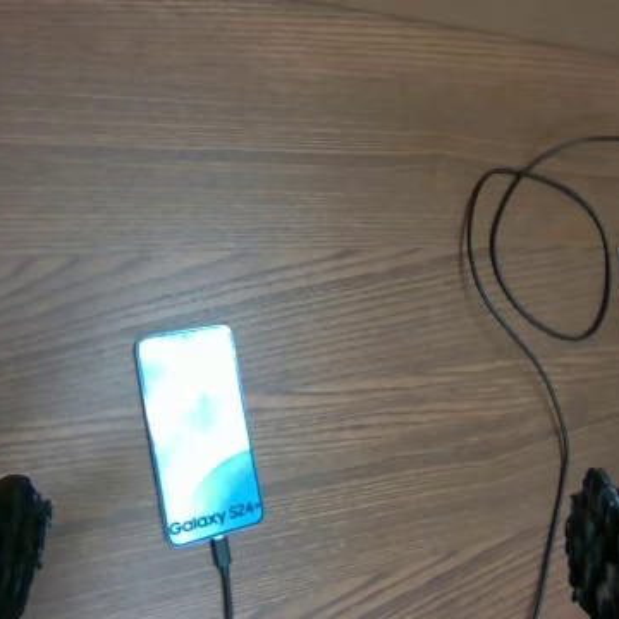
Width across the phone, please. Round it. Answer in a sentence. It measures about 7 centimetres.
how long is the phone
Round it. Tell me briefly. 16 centimetres.
